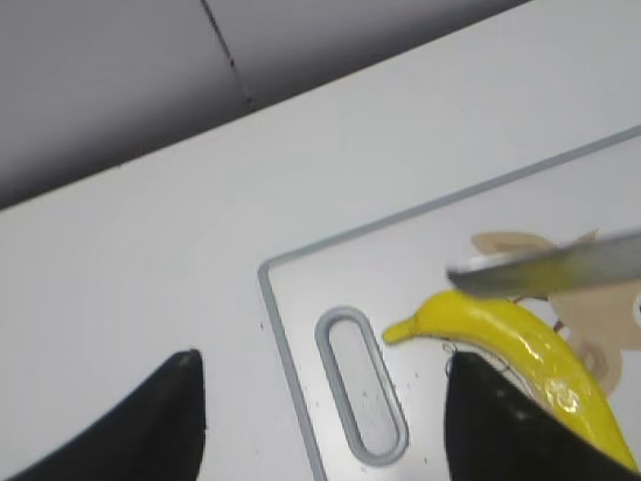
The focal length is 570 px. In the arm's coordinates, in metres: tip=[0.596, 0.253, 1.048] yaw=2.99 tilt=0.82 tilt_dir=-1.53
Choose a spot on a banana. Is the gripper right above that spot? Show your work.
Banana: at (499, 326)
Spot straight below the gripper: (406, 468)
Offset right in the image ≈ 0.066 m
Offset up in the image ≈ 0.083 m
Image right, in the arm's axes = (cos(yaw), sin(yaw)) = (cos(2.99), sin(2.99)) = (-0.989, 0.151)
Image up, in the arm's axes = (-sin(yaw), cos(yaw)) = (-0.151, -0.989)
Move = offset right × image right + offset up × image up = 0.066 × (-0.989, 0.151) + 0.083 × (-0.151, -0.989) = (-0.078, -0.072) m
New position = tip + move = (0.596, 0.253) + (-0.078, -0.072) = (0.518, 0.181) m
Length of the move = √((-0.078)² + (-0.072)²) = 0.106 m
Lined up (within 0.02 m)? 0.106 ≥ 0.02, so no
